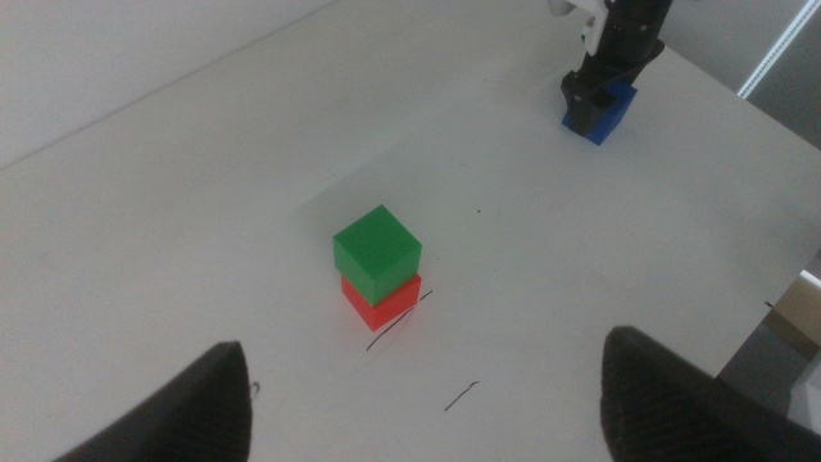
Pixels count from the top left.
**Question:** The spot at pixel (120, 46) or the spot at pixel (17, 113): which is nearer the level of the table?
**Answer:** spot at pixel (17, 113)

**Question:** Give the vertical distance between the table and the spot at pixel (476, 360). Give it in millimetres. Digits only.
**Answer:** 0

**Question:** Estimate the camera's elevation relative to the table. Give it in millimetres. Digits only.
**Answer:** 489

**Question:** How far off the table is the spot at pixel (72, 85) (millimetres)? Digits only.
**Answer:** 58

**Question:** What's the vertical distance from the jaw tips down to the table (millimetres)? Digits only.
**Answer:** 373

